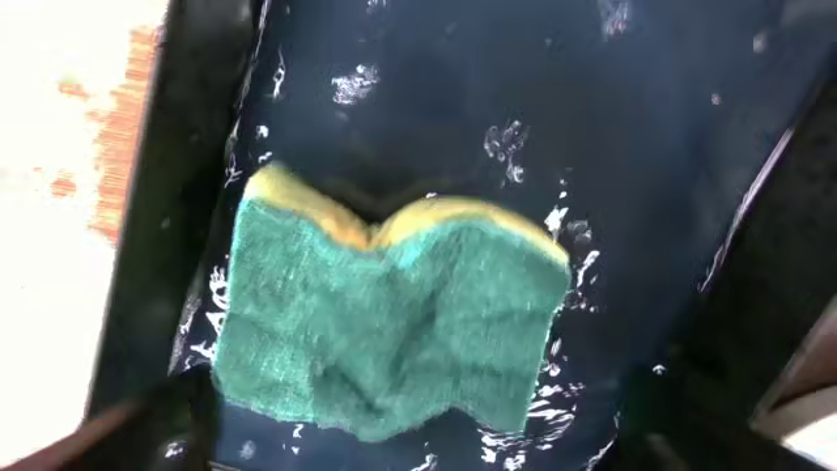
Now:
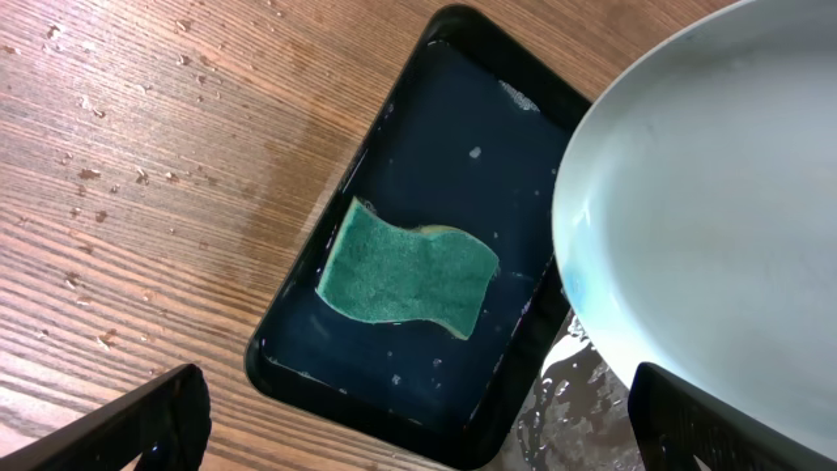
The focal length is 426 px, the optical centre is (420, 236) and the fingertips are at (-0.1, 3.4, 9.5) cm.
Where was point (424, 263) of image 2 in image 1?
[399, 309]
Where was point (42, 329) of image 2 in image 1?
out of view
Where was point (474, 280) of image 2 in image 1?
[514, 322]
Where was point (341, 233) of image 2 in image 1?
[231, 259]
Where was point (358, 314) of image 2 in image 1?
[297, 409]
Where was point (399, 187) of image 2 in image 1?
[351, 113]
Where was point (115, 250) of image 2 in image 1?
out of view
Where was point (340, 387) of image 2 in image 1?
out of view
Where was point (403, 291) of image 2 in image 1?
[367, 368]
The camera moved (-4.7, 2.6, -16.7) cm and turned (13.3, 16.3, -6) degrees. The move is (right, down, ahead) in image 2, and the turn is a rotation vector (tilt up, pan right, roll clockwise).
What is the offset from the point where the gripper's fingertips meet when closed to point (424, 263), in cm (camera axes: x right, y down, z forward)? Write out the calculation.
Match in image 1: (399, 309)
Lens distortion: small
Without the rotation = (399, 309) rotated by (-13.3, -16.3, 6) degrees = (251, 416)
Disparity in x = 251 - 424 = -173 px
Pixels from centre = 251 - 420 = -169 px
Depth = (focal length × move right - pixels from centre × move ahead) / disparity = (426 × (-4.7) - (-169) × (-16.7)) / (-173) = (-2002.2 - 2822.3) / (-173) = -4824.5 / (-173) = 27.9 cm
Right of the camera = (x - centre x) × depth / focal length = (424 - 420) × 27.9 / 426 = 0.3 cm
Down from the camera = (y - centre y) × depth / focal length = (263 - 236) × 27.9 / 426 = 1.8 cm
Offset = (right, down, depth) - fingertips = (0.3, 1.8, 27.9) - (-0.1, 3.4, 9.5) = (0.4, -1.6, 18.4) cm
Would the fingertips close on that exact spot? no
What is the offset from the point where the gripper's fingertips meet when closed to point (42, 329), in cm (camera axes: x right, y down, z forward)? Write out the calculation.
Match in image 1: out of view, so can't triangulate
Depth by eye ≈ 24.3 cm
Right of the camera ≈ -21.9 cm
Down from the camera ≈ 5.3 cm
Offset = (right, down, depth) - fingertips = (-21.9, 5.3, 24.3) - (-0.1, 3.4, 9.5) = (-21.8, 1.9, 14.8) cm
Would the fingertips close on that exact spot? no
